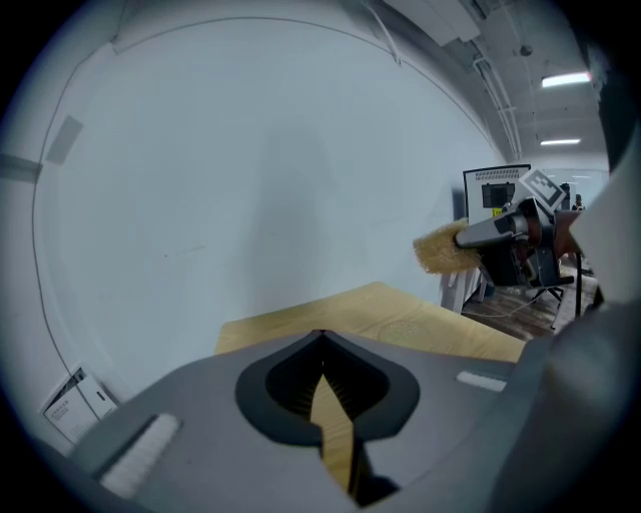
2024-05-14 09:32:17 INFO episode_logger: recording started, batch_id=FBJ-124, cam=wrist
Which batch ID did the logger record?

The logger recorded batch ID FBJ-124.

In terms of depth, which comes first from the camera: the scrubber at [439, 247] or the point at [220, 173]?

Between the scrubber at [439, 247] and the point at [220, 173], the lens is nearest to the scrubber at [439, 247].

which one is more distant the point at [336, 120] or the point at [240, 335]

Given the point at [336, 120] and the point at [240, 335], the farther one from the lens is the point at [336, 120].

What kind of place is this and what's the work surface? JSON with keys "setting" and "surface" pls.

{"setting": "indoor lab or workshop space", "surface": "light wooden table"}

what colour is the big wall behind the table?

White, slightly bluish

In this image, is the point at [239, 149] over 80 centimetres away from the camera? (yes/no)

No

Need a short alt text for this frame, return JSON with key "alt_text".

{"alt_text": "Fisheye wrist view of a robot gripper at a table by a wall, with another gripper holding a sponge-like block on the right"}

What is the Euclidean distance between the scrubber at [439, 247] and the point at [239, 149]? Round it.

The segment joining the scrubber at [439, 247] and the point at [239, 149] has a length of 52 centimetres.

